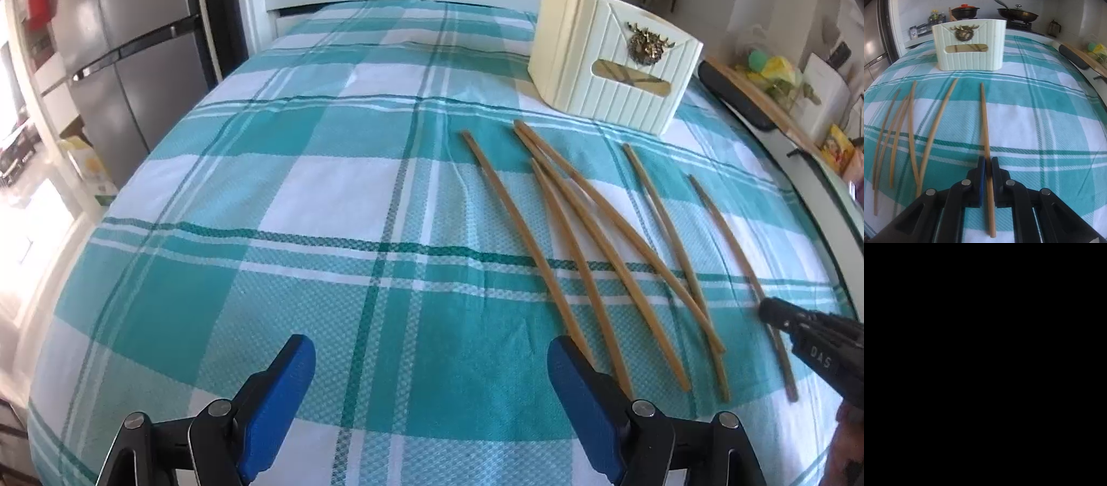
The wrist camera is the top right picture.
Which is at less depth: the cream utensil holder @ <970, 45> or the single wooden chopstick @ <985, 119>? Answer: single wooden chopstick
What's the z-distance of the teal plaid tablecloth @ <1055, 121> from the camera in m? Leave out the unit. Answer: 0.160
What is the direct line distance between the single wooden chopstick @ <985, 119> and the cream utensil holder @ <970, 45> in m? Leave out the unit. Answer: 0.170
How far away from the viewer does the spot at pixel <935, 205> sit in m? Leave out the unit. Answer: 0.050
